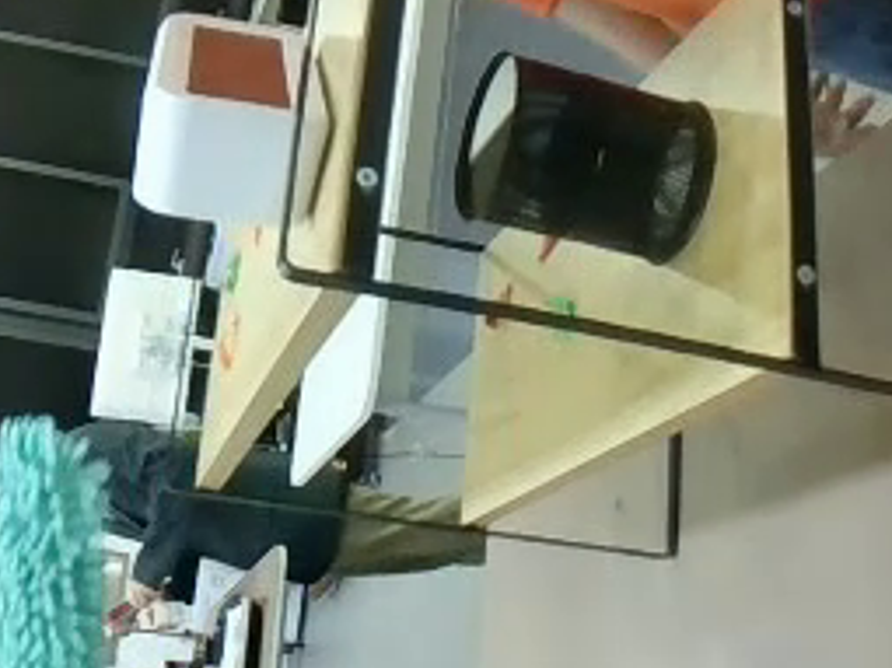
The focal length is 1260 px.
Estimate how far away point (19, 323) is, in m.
5.559
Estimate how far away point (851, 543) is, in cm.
69.2
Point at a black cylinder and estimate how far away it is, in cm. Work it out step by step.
Location: (571, 155)
Edge pixels: (468, 130), (709, 190)
Size in pixels = sqrt((709 - 468)**2 + (190 - 130)**2) = 248 px
Actual size ~ 11.6 cm
Distance = focal length * actual size / size in pixels = 1260 * 11.6 / 248 = 58.9 cm
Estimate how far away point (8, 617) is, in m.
0.845
